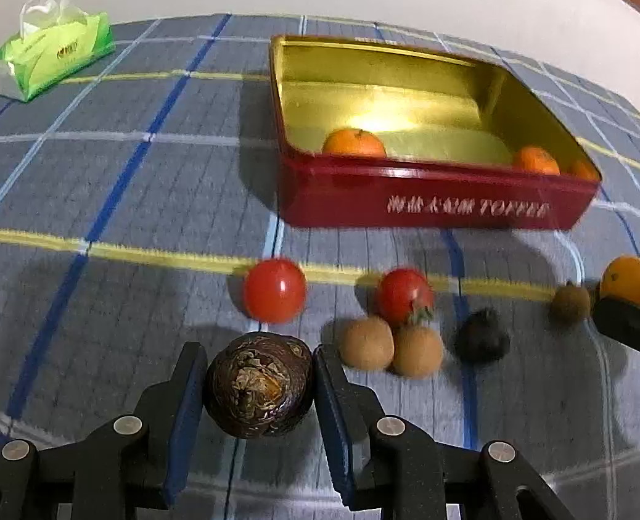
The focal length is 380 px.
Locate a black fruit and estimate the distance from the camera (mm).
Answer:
[482, 345], 165 mm

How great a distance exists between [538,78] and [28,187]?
650mm

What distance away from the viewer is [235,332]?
0.170 metres

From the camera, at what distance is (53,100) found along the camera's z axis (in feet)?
0.924

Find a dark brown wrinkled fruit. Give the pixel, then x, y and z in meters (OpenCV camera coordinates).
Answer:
(259, 385), at (-0.016, 0.035, 0.100)

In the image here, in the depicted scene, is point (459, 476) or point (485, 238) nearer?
point (459, 476)

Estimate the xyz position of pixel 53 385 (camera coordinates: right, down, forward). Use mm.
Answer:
(-120, 60, 137)

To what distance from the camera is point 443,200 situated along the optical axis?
0.683 ft

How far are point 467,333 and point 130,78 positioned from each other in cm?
36.4

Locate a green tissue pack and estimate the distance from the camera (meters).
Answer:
[50,50], 0.272 meters

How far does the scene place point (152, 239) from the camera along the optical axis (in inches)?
7.70

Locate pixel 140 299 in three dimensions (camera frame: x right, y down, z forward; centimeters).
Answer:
(-8.8, 2.0, 17.2)

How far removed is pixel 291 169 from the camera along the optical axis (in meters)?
0.184

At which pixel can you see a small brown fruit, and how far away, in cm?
[571,303], 18.5 cm

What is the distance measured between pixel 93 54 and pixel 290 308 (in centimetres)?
38.6

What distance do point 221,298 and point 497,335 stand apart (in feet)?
0.445

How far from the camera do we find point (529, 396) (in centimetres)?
16.7

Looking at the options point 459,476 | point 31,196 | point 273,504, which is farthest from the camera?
point 31,196

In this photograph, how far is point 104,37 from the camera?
330 millimetres

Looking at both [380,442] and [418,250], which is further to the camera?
[418,250]

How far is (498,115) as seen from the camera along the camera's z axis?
1.114 feet
